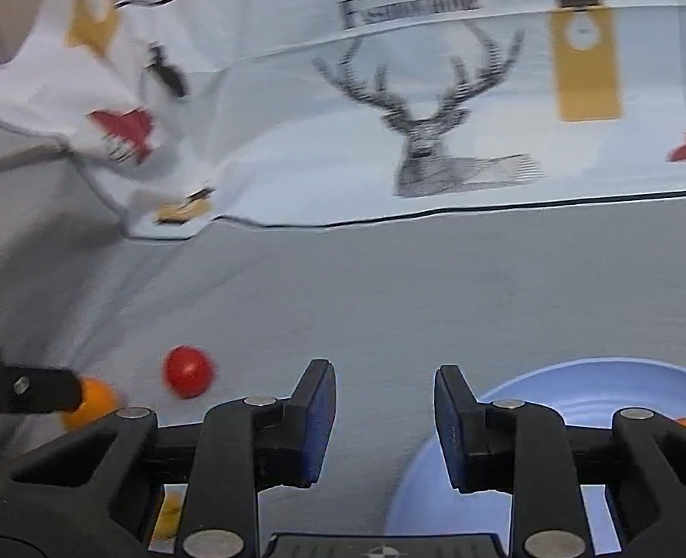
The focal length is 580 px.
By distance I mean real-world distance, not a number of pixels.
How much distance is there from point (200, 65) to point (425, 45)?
0.741 feet

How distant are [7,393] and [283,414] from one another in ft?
0.382

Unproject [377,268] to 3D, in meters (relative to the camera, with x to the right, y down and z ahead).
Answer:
(0.025, -0.008, 0.414)

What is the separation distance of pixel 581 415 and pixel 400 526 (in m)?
0.111

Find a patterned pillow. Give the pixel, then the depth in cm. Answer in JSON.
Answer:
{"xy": [546, 94], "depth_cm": 49.7}

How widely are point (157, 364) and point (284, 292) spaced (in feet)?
0.342

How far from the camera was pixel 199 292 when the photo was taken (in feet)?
1.418

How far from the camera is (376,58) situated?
52.4cm

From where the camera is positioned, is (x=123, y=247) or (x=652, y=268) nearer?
(x=652, y=268)

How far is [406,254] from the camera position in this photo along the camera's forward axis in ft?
1.374

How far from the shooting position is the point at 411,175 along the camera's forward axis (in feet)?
1.634

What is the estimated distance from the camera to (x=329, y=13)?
0.501m

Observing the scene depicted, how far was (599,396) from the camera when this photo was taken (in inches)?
10.98

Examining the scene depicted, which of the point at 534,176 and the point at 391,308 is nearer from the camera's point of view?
the point at 391,308

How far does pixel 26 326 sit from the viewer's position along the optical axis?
390 mm

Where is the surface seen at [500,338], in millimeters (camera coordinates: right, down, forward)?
(94, 37, 341)

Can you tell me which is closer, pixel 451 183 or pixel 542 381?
pixel 542 381

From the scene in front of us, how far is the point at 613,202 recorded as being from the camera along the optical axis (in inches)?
15.86
